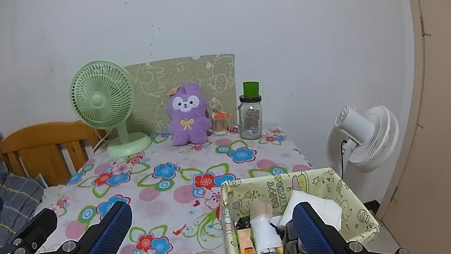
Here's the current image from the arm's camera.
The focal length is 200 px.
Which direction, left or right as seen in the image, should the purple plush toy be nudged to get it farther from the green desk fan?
right
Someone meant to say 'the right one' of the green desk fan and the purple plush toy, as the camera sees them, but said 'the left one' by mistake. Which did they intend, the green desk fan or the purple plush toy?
the purple plush toy
